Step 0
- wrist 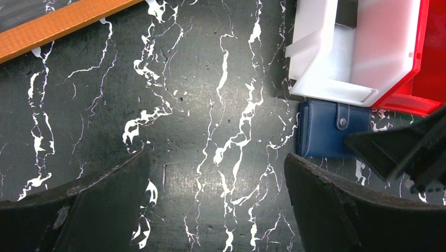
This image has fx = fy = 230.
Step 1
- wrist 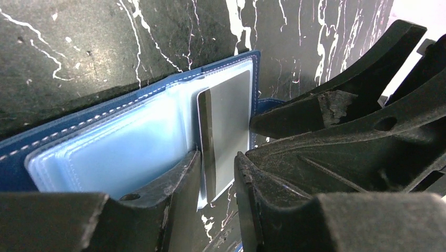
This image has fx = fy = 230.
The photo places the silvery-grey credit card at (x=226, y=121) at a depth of 0.155 metres.
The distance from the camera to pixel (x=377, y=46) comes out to 0.146 metres.
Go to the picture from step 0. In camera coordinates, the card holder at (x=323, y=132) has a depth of 0.295 metres.
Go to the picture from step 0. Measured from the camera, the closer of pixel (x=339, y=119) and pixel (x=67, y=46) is pixel (x=67, y=46).
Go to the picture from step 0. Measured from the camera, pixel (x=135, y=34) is 0.251 metres away.
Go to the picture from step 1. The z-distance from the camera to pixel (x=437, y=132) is 0.099 metres.
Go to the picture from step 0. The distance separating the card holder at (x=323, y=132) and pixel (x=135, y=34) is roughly 0.258 metres.
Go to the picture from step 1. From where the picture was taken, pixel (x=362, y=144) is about 0.119 metres away.
